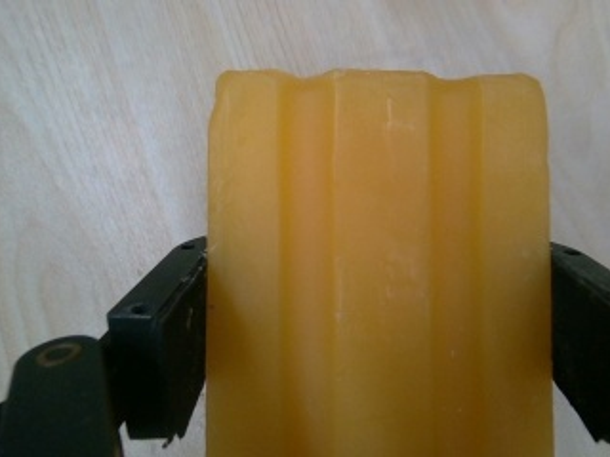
- between the point at (365,385) and the point at (340,29) which is further from camera
- The point at (340,29) is more distant.
- In terms of distance to the camera, which is greater: the point at (126,59) or the soap located at (382,265)?
- Farther: the point at (126,59)
